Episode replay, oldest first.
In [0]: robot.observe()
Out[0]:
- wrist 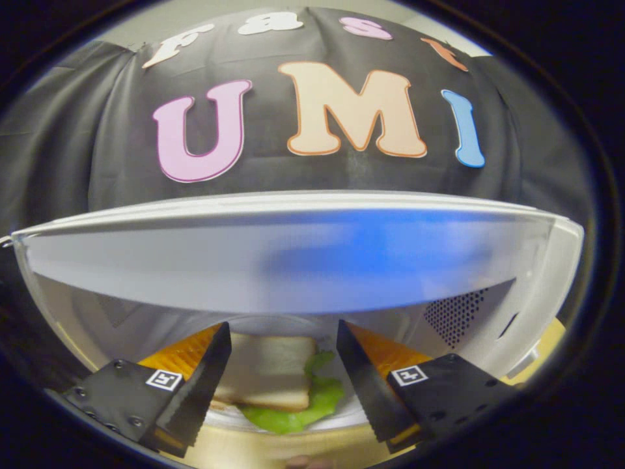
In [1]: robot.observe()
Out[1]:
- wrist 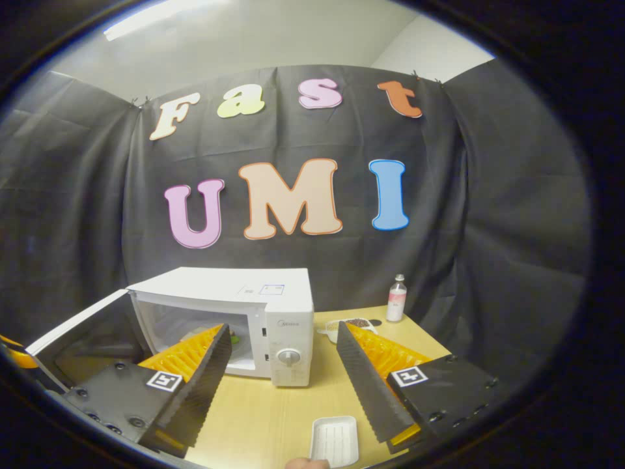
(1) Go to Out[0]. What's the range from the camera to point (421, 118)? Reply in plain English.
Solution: Point (421, 118) sits about 17.2 inches away.
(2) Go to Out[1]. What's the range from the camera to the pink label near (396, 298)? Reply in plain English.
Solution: Looks like 25.6 inches.
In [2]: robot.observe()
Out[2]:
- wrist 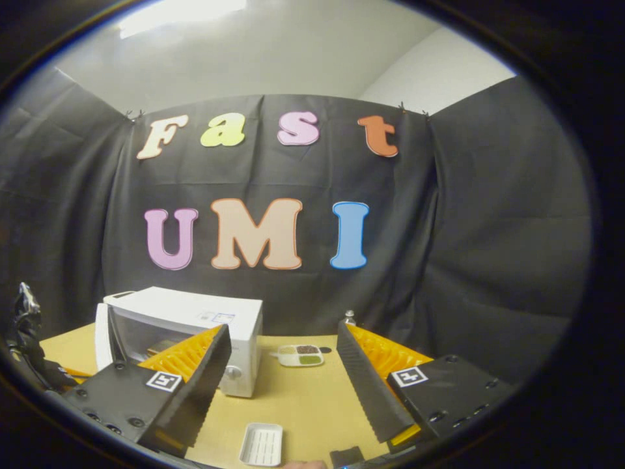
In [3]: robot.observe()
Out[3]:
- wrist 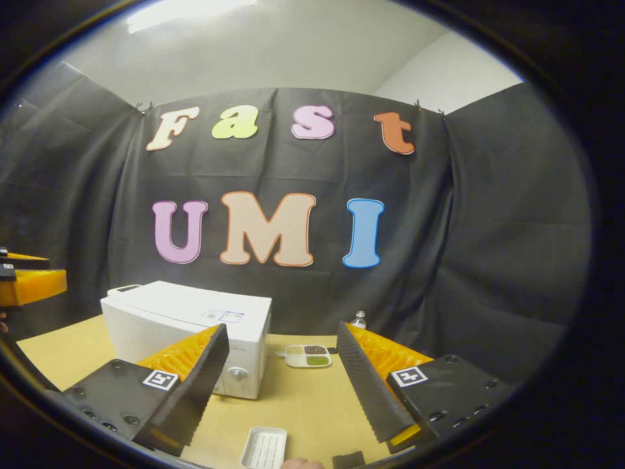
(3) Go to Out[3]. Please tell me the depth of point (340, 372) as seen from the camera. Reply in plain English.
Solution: 21.4 inches from the camera.
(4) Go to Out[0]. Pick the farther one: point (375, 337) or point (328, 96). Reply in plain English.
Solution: Point (328, 96), I'd say.
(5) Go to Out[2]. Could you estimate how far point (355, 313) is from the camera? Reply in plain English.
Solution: About 33.8 inches from the camera.
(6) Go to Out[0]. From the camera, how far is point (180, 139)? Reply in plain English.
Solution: The camera is 13.7 inches from point (180, 139).
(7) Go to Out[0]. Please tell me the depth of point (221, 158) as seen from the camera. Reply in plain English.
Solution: Around 15.3 inches.
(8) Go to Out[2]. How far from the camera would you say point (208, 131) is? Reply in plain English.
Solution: Close to 30.5 inches.
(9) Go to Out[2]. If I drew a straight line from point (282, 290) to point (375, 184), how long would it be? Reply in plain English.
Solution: roughly 25.9 inches
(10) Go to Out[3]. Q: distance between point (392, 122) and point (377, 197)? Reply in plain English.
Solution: Somewhere around 18.6 inches.
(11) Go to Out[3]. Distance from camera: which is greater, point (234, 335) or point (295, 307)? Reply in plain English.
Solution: The farther one is point (295, 307).
